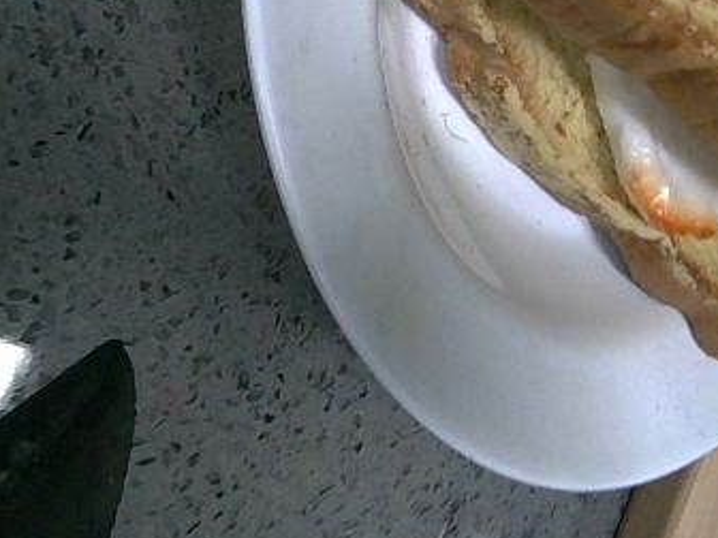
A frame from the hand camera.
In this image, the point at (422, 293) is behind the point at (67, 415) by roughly 5 cm.
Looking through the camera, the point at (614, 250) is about 19 cm away.
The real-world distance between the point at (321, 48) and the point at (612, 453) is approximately 11 cm.
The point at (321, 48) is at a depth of 12 cm.
